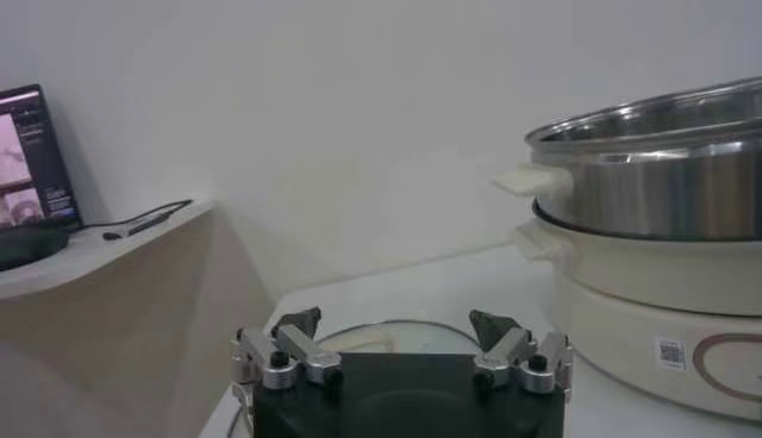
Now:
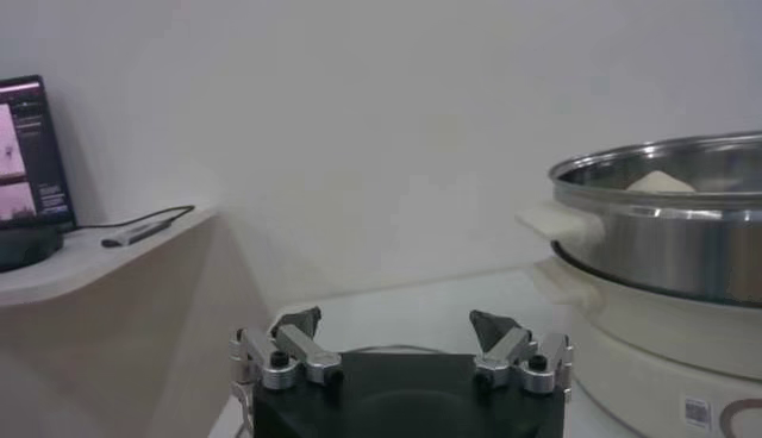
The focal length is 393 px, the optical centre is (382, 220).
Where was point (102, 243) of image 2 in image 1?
[103, 236]
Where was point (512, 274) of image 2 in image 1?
[508, 248]
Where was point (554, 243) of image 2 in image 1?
[534, 206]
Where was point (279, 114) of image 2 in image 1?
[268, 106]
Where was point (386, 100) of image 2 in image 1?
[371, 84]
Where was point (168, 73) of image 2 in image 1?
[159, 73]
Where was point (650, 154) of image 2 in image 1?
[626, 115]
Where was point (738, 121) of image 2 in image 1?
[727, 80]
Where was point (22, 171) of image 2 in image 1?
[28, 178]
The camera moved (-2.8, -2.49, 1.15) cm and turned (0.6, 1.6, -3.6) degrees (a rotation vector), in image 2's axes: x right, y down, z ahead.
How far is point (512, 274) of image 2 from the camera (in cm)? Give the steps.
In image 1: (508, 248)
Lens distortion: small
Corrected for the turn = (508, 248) rotated by (-0.6, -1.6, 3.6) degrees = (494, 259)
Parallax in x = 494 - 512 = -18 px
Pixels from centre = 494 - 382 = 112 px
Depth = (focal length * move right - pixels from centre * move ahead) / parallax = (393 * (-2.8) - 112 * 1.15) / (-18) = (-1100.4 - 128.8) / (-18) = -1229.2 / (-18) = 68.3 cm
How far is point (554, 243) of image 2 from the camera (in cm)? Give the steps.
In image 1: (534, 206)
Lens distortion: small
Corrected for the turn = (534, 206) rotated by (-0.6, -1.6, 3.6) degrees = (522, 219)
Parallax in x = 522 - 554 = -32 px
Pixels from centre = 522 - 382 = 140 px
Depth = (focal length * move right - pixels from centre * move ahead) / parallax = (393 * (-2.8) - 140 * 1.15) / (-32) = (-1100.4 - 161) / (-32) = -1261.4 / (-32) = 39.4 cm
